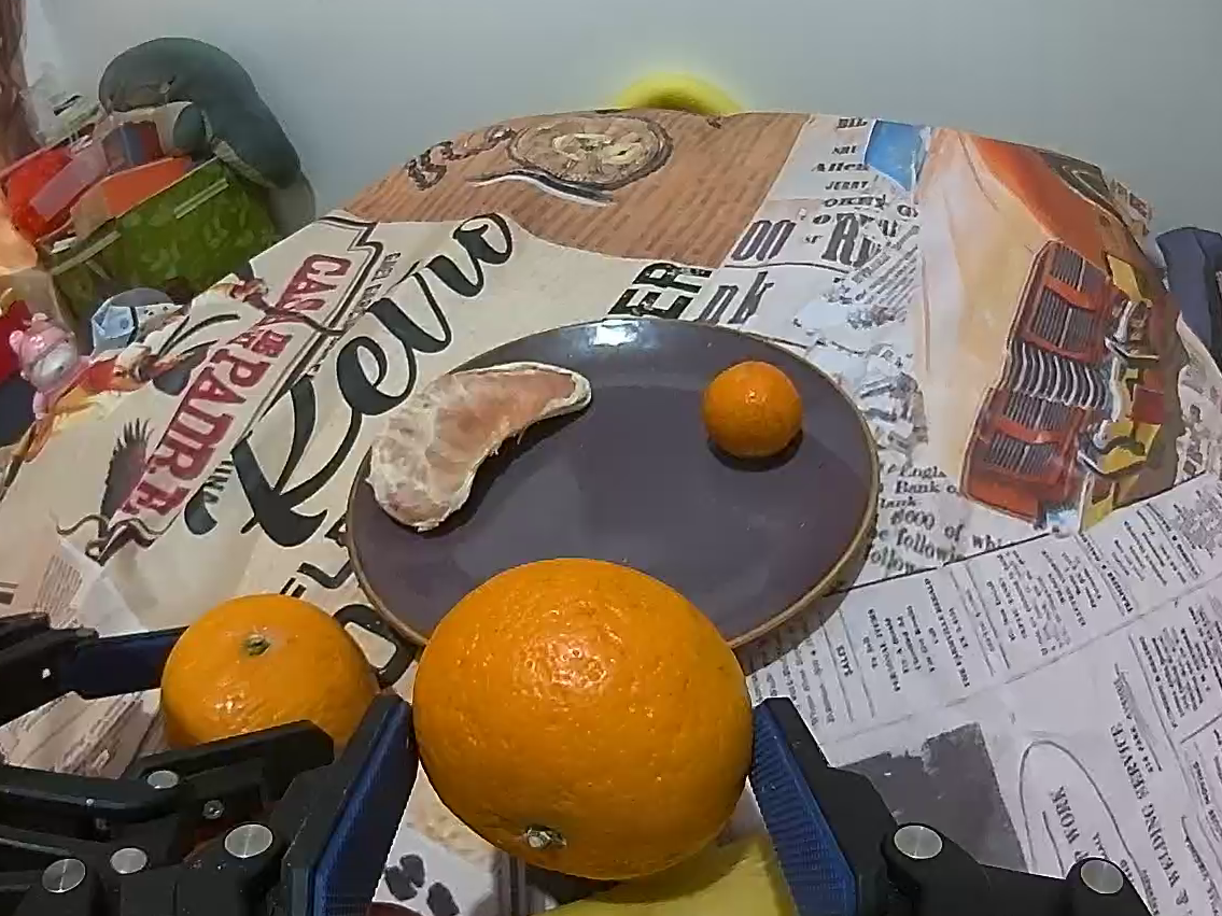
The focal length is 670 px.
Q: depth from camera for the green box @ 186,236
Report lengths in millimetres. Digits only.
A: 1164
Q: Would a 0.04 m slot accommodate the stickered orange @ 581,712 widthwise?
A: nope
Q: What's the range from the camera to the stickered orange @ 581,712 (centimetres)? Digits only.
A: 9.9
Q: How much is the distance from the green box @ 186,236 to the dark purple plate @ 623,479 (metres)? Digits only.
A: 1.425
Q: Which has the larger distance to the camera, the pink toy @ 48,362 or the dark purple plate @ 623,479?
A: pink toy
